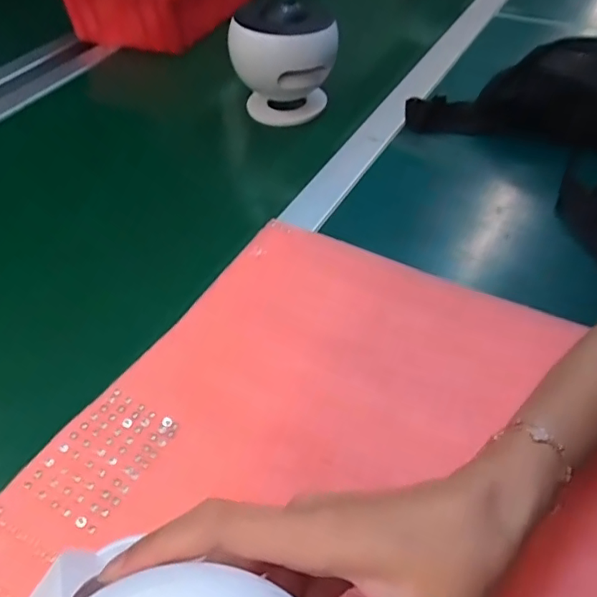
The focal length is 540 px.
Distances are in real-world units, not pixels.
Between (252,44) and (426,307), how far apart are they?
0.33 m

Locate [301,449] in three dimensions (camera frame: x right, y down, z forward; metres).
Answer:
(0.002, 0.091, 0.328)

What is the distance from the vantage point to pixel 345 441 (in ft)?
1.08

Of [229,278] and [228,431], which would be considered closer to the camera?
[228,431]

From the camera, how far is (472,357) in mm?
367

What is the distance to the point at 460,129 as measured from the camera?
56.4cm

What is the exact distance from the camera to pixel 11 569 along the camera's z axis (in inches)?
11.36

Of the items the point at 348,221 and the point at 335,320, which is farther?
the point at 348,221

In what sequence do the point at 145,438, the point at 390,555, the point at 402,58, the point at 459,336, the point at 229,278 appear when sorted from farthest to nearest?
the point at 402,58
the point at 229,278
the point at 459,336
the point at 145,438
the point at 390,555

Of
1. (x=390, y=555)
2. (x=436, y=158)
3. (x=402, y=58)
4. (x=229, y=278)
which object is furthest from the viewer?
(x=402, y=58)

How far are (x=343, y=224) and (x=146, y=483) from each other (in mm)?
353

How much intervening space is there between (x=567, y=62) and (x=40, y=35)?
47.58 inches

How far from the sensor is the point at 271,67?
0.55 metres

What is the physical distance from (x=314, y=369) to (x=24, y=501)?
0.630 feet

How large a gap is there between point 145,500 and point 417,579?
0.600 feet

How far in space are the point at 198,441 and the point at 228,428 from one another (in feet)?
0.07

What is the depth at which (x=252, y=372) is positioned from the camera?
36.9 cm

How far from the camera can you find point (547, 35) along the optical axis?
784 mm

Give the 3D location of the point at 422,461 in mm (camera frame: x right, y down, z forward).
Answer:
(73, 96, 322)

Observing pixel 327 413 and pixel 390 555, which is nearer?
pixel 390 555

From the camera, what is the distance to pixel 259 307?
1.318 feet

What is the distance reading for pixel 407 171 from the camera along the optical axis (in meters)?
0.55

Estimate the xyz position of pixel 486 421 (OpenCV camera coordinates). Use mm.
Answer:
(115, 75, 335)
